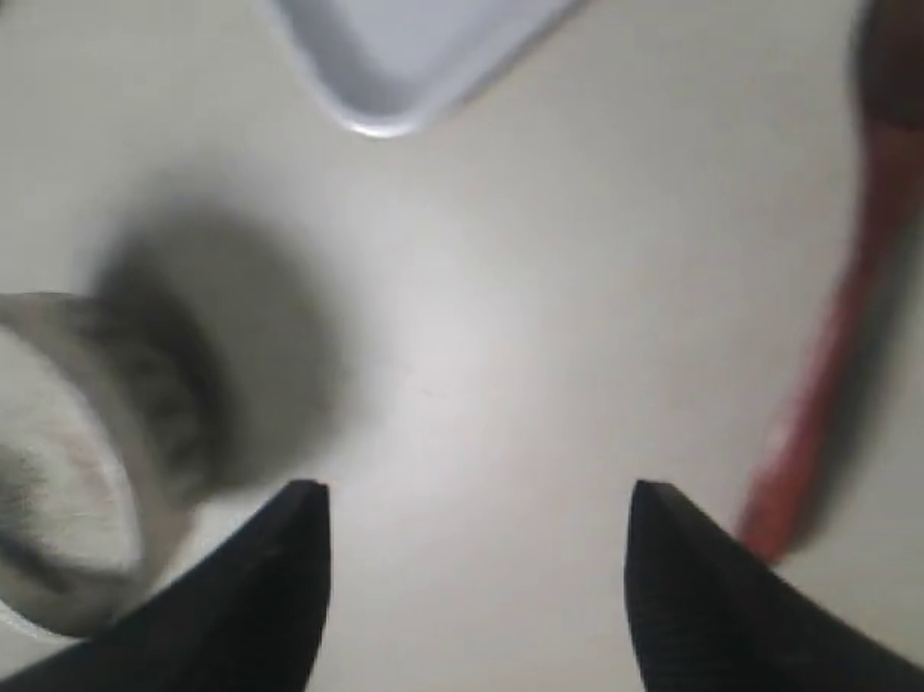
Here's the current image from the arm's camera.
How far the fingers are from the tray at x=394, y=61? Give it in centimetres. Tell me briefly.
16.3 centimeters in a straight line.
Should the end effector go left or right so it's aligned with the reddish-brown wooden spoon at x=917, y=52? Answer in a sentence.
It's right for the reddish-brown wooden spoon at x=917, y=52.
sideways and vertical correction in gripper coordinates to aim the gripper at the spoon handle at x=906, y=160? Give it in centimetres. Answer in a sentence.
Aligning the claw with the spoon handle at x=906, y=160 in the gripper frame takes 9.4 centimeters to the right and 4.9 centimeters up.
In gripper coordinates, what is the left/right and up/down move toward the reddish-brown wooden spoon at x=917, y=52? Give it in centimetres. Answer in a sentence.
Move 9.3 centimeters to the right and 7.2 centimeters up.
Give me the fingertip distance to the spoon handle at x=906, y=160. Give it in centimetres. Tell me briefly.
Something like 12.6 centimeters.
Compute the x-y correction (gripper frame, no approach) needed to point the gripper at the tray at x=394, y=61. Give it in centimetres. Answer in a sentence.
Aligning the claw with the tray at x=394, y=61 in the end effector's frame takes 2.6 centimeters to the left and 7.0 centimeters up.
